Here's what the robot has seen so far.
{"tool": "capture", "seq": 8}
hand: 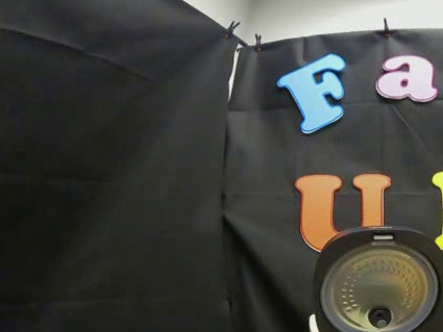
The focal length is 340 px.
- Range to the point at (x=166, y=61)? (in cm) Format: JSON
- {"estimate_cm": 110.0}
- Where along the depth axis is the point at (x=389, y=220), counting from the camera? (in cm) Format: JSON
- {"estimate_cm": 95.0}
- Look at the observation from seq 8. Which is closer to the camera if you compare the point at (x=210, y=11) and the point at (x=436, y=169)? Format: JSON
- {"estimate": "point at (x=436, y=169)"}
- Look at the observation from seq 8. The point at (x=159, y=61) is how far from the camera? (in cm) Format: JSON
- {"estimate_cm": 107.7}
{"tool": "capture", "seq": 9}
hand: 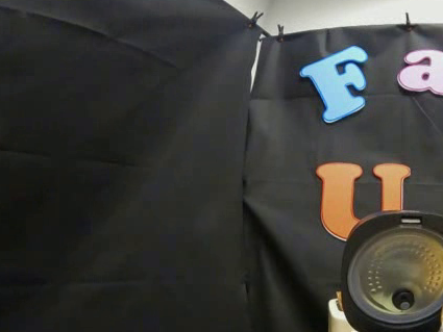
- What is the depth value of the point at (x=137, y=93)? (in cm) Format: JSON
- {"estimate_cm": 96.1}
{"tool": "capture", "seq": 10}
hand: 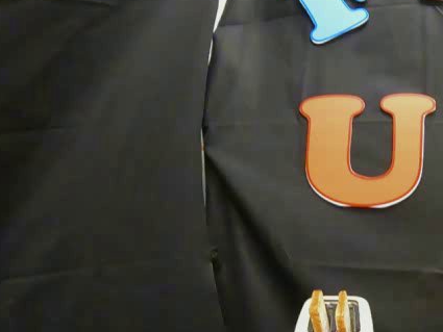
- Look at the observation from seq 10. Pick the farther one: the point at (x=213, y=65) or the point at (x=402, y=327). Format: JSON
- {"estimate": "point at (x=213, y=65)"}
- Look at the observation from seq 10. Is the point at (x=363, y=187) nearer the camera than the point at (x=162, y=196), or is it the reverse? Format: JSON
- {"estimate": "point at (x=363, y=187)"}
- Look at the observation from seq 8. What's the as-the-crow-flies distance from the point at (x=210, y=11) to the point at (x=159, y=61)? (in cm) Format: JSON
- {"estimate_cm": 104.3}
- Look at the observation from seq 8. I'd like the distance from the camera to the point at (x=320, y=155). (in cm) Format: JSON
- {"estimate_cm": 113.3}
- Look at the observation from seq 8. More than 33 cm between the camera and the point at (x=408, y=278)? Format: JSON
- {"estimate": true}
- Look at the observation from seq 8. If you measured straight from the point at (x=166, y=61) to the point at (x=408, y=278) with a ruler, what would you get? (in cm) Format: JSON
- {"estimate_cm": 103.8}
